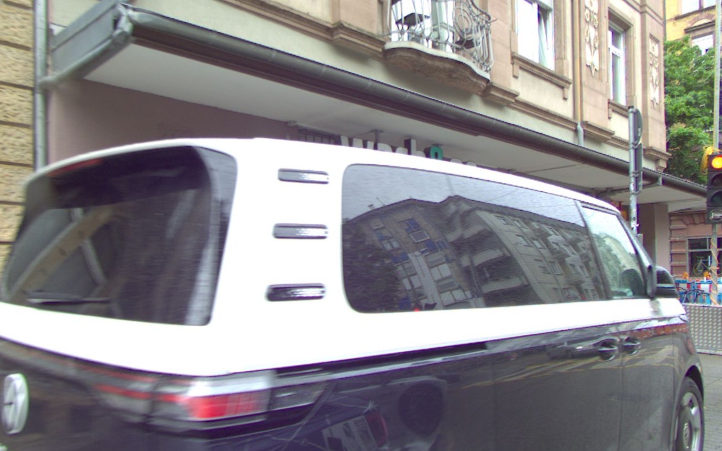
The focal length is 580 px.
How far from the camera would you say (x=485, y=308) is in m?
3.19

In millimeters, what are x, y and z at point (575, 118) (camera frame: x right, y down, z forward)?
(4216, -2026, 12425)

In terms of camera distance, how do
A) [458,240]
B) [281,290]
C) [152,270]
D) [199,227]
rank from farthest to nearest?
[281,290] > [458,240] > [199,227] > [152,270]

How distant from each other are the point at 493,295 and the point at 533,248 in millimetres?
322

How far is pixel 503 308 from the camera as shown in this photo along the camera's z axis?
3.19 metres

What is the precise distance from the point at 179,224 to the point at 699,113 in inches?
1329

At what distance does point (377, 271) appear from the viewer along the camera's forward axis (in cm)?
209

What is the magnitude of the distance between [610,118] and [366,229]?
13.5m

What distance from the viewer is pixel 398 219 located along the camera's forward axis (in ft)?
6.39

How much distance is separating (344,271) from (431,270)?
0.34 m

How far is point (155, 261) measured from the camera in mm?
1479

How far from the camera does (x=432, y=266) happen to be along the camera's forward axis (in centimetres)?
221

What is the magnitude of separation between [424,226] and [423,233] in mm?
31

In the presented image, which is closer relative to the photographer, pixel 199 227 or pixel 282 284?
pixel 199 227

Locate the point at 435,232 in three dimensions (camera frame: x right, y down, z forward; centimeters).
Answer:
(25, 3, 206)

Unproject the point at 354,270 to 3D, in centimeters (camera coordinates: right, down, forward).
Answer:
(-3, 17, 221)

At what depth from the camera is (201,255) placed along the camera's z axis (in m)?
1.42

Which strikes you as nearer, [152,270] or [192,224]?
[152,270]

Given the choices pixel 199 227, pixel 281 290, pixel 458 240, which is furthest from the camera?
pixel 281 290

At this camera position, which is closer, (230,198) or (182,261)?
(182,261)

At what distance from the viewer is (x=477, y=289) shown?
10.8ft

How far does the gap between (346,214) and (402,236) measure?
255 millimetres

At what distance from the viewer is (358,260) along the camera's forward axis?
2.05 metres
